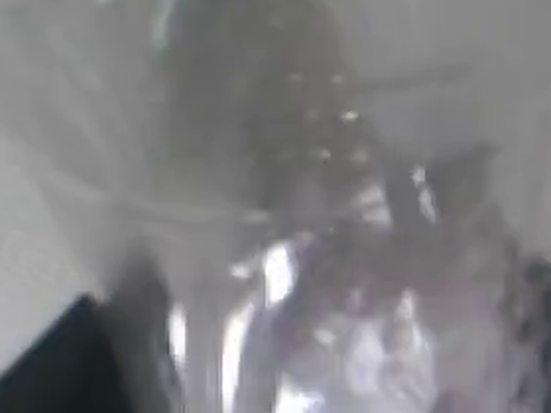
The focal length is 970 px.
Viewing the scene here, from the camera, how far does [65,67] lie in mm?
123

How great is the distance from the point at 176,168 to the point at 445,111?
0.037 meters

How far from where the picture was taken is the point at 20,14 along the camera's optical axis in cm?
12.1

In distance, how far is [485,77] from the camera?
0.129 m

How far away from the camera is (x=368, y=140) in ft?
0.410

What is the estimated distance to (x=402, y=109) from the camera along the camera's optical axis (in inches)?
4.98

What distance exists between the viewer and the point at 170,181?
0.125m

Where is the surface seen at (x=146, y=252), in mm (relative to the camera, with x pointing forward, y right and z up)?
(128, -16, -6)

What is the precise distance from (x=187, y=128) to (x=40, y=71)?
0.020m

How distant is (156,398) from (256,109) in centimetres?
3.5

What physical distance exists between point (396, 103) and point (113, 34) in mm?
37

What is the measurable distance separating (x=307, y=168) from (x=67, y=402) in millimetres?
44

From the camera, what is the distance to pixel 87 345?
0.325 ft

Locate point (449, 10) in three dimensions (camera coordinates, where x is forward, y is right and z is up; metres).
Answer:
(0.123, 0.023, 0.025)

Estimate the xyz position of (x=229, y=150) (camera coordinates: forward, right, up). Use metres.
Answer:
(0.122, -0.006, 0.007)

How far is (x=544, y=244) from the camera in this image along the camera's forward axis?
15.3cm

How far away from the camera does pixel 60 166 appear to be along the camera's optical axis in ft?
0.431
